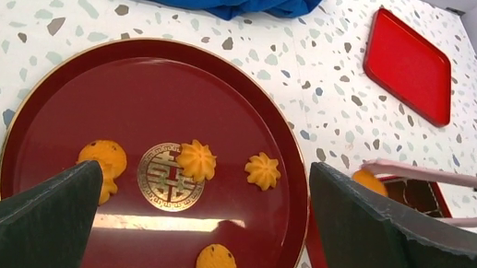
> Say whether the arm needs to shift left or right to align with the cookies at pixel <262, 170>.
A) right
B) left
A
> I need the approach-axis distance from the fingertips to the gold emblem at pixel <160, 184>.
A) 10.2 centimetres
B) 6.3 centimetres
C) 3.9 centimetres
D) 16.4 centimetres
A
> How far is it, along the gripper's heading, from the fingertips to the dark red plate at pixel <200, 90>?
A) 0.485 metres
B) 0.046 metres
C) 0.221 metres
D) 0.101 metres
C
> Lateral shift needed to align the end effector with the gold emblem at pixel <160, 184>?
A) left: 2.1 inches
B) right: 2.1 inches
A
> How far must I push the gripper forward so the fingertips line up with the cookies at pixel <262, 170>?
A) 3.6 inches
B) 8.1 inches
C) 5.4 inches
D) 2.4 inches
C
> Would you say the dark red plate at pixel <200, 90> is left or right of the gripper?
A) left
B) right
A
